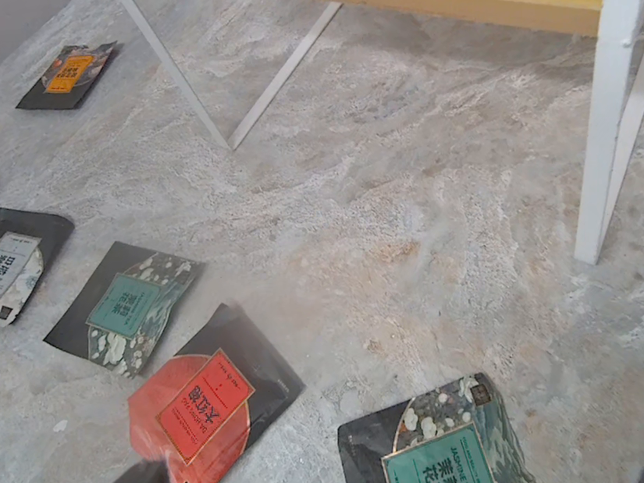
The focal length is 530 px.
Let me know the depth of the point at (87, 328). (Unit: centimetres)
40.3 centimetres
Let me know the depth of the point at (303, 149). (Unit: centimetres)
41.9 centimetres
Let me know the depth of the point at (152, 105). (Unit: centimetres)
52.1 centimetres
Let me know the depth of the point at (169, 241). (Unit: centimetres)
42.1 centimetres
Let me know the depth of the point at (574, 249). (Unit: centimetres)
29.4 centimetres
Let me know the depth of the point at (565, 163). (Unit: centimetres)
32.4 centimetres
